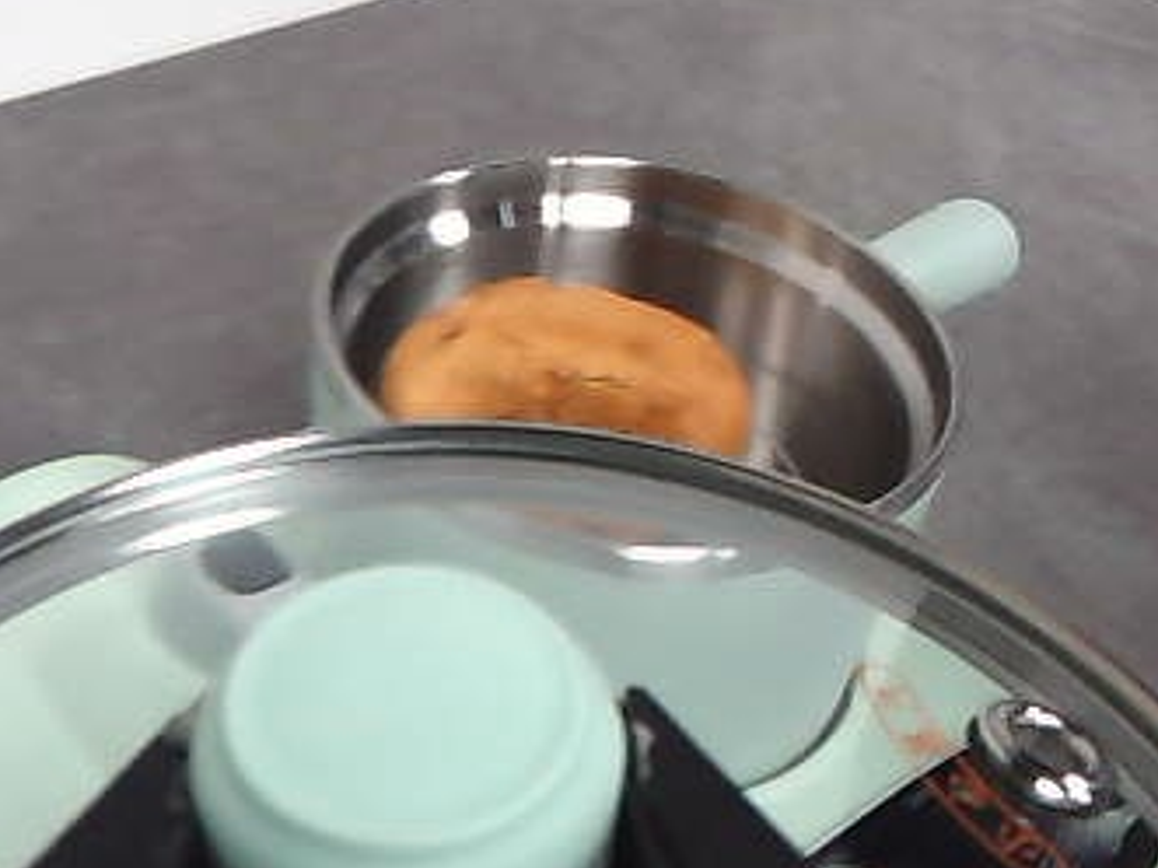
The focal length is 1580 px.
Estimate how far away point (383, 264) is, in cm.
43.0
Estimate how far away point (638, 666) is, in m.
0.351
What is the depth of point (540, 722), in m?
0.109
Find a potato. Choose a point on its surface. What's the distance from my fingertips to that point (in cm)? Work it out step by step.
Where the fingertips would meet: pixel (424, 754), depth ~ 12.3 cm
Potato: pixel (561, 369), depth ~ 39.0 cm
Forward = object depth - fingertip depth = 39.0 - 12.3 = 26.7 cm
Right of the fingertips ~ 3.6 cm
Down from the fingertips ~ -3.1 cm
Straight-line distance = sqrt(forward**2 + right**2 + down**2) = sqrt(26.7**2 + 3.6**2 + (-3.1)**2) = 27.1 cm
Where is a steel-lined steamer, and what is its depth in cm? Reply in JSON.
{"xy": [911, 411], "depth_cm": 40.3}
